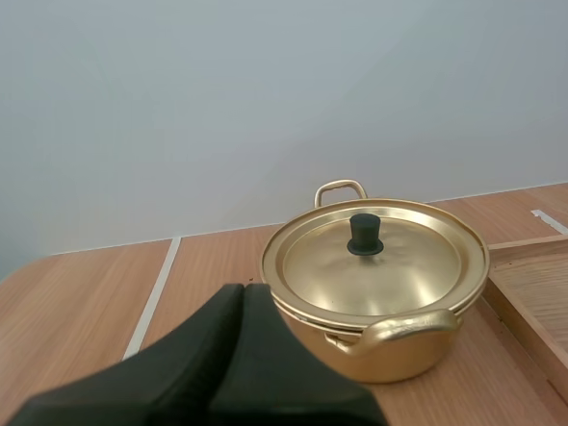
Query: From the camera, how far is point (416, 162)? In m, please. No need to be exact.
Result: roughly 0.47 m
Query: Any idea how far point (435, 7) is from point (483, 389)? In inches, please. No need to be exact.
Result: roughly 15 in
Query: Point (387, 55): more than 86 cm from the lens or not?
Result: no
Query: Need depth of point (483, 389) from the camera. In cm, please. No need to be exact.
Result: roughly 25 cm
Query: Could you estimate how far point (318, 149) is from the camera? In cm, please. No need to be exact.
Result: roughly 46 cm
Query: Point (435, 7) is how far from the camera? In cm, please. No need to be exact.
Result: roughly 39 cm
